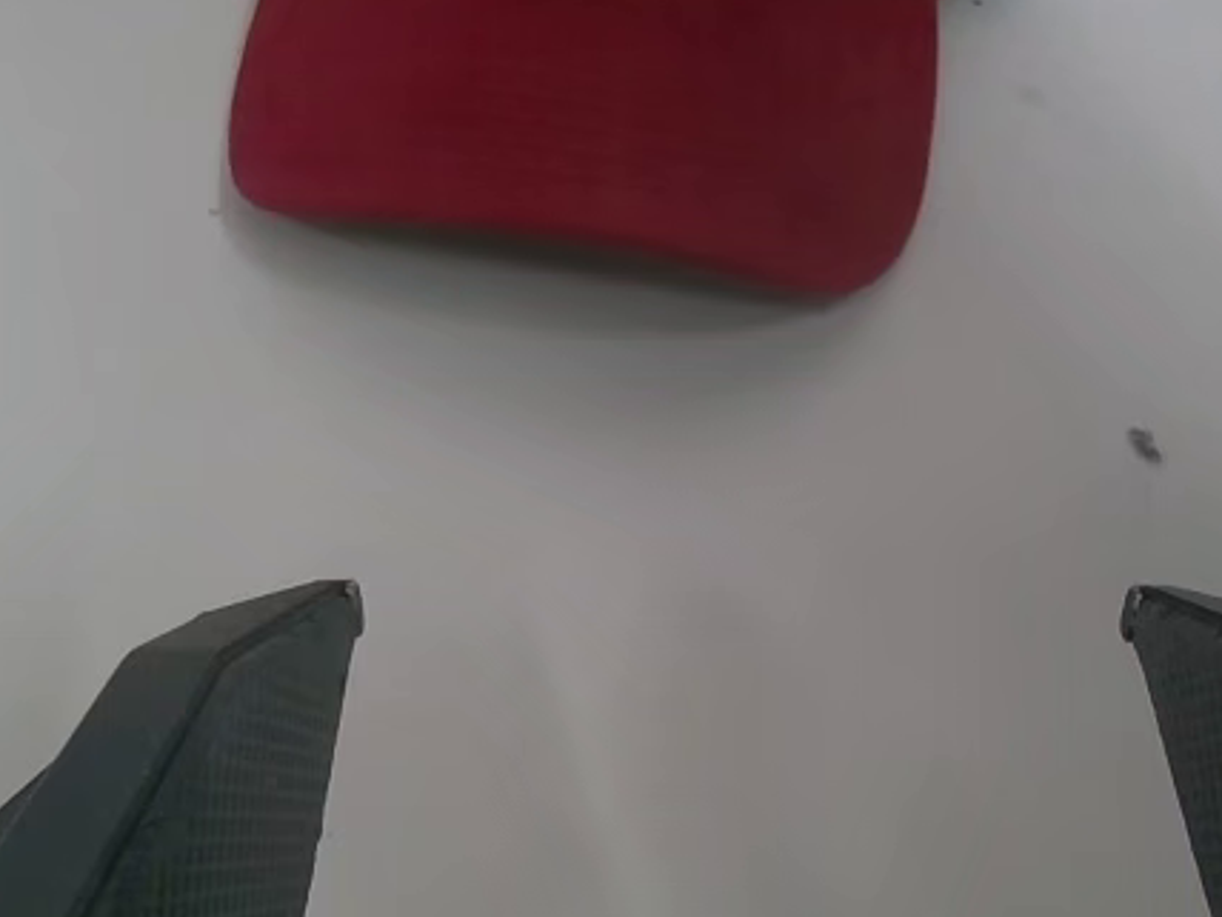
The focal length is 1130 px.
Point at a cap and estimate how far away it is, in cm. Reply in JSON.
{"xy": [632, 47], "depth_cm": 24.5}
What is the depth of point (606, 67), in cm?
24.0
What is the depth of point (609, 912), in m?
0.156
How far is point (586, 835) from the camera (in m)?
0.163
